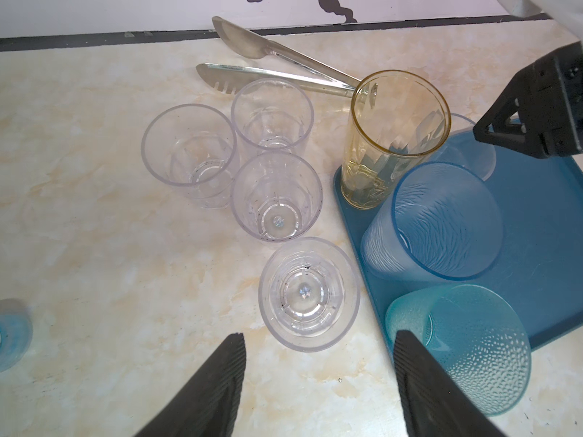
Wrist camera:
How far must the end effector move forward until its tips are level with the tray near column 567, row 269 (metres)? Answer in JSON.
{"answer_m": 0.191}
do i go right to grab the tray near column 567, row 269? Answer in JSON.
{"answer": true}
